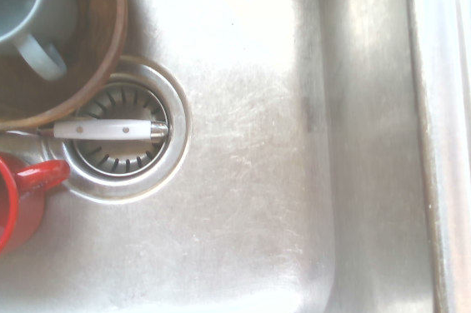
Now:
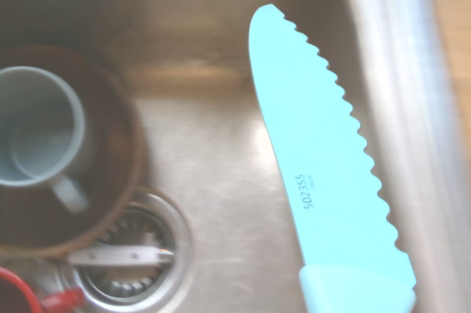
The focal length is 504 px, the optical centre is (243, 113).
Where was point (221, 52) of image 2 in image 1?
out of view
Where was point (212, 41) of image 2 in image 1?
out of view
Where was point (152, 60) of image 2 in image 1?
out of view
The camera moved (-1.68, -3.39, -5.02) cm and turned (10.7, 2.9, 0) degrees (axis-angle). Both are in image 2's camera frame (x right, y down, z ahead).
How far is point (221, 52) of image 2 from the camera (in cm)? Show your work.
Match in image 1: out of view, so can't triangulate
Depth ≈ 41.6 cm
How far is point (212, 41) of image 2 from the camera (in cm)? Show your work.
Match in image 1: out of view, so can't triangulate
Depth ≈ 40.8 cm
